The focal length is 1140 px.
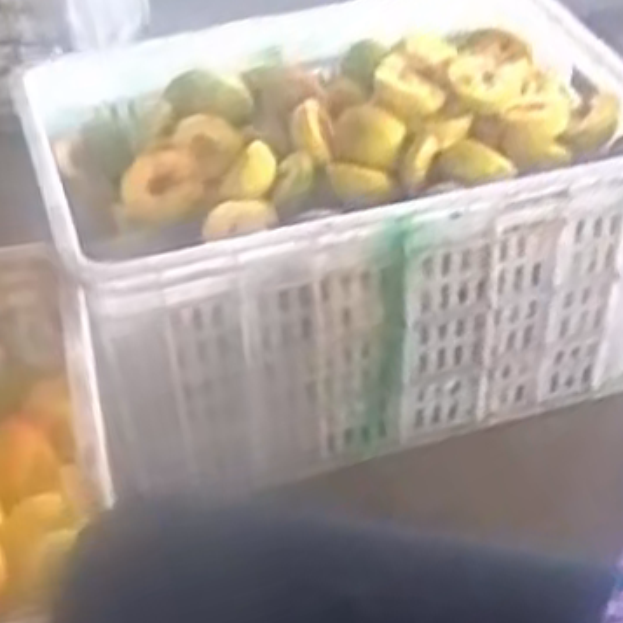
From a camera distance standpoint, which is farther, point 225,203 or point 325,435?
point 325,435

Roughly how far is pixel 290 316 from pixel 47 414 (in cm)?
21.6

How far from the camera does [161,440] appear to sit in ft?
3.15

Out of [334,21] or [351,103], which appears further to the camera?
[334,21]

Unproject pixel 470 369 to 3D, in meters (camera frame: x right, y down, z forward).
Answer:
(0.141, 0.051, 1.007)

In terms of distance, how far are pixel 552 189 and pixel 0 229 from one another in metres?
0.99

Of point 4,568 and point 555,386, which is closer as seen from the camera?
point 4,568

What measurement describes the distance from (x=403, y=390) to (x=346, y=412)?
55 mm

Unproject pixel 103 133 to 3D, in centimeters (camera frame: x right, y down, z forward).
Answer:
(-18.5, -15.8, 103.3)

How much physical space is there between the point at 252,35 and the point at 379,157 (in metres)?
0.21

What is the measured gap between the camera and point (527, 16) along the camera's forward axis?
1059mm

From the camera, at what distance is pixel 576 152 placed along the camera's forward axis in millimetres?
944

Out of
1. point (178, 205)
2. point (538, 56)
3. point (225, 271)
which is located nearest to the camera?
point (225, 271)

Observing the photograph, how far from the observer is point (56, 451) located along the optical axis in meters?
0.78

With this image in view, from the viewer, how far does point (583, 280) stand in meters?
0.97

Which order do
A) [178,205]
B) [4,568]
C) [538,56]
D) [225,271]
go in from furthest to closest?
1. [538,56]
2. [178,205]
3. [225,271]
4. [4,568]

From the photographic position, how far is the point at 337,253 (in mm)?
876

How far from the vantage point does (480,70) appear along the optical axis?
0.97 m

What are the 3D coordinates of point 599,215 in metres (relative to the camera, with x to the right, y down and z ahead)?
(0.235, -0.078, 0.927)

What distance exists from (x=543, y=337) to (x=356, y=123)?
249 millimetres

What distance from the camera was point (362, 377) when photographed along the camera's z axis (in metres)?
0.98

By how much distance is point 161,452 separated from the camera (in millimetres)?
968

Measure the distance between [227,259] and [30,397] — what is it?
0.17 meters
